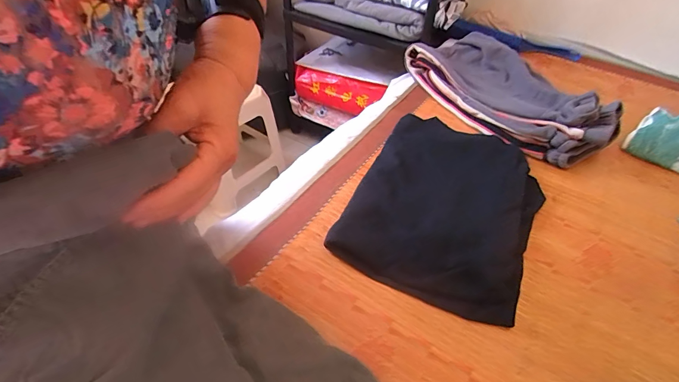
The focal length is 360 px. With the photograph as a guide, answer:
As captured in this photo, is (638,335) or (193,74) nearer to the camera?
(193,74)

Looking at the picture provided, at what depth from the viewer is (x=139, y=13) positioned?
21.4cm

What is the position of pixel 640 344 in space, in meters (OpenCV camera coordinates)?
(0.346, 0.177, 0.397)

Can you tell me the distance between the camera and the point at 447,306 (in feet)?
1.419

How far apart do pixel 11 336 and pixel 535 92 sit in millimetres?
853

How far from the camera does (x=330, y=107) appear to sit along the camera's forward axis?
1262 mm

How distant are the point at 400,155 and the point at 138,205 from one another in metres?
0.403

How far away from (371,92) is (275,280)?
836 millimetres

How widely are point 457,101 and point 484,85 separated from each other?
0.086 meters

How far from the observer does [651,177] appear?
581 mm

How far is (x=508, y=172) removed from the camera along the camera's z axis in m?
0.565

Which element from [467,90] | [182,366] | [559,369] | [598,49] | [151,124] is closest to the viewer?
[151,124]

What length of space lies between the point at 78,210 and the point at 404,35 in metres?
0.959

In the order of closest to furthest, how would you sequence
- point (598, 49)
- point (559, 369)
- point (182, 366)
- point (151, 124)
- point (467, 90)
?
point (151, 124) → point (182, 366) → point (559, 369) → point (467, 90) → point (598, 49)

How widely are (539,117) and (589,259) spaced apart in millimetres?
267

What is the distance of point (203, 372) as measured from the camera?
0.319 m

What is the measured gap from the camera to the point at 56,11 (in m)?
0.177

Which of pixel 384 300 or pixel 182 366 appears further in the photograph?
pixel 384 300

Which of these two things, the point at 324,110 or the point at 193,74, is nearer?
the point at 193,74

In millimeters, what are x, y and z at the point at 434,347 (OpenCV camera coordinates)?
(107, 175, 398)

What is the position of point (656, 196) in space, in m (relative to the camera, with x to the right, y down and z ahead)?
(0.507, 0.009, 0.555)

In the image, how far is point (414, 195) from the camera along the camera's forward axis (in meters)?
0.535

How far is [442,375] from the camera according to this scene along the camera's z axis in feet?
1.235
